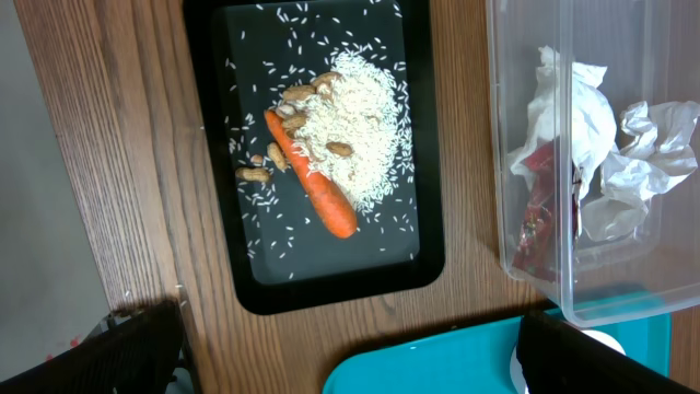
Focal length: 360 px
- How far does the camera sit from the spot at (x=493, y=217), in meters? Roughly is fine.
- Approximately 0.37 meters.
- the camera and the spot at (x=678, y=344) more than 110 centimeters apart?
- No
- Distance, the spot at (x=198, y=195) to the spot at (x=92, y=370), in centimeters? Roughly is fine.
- Estimated: 26 centimeters.
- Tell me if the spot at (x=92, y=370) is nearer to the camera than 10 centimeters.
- Yes
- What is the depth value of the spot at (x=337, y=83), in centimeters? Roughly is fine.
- That's 31 centimeters.
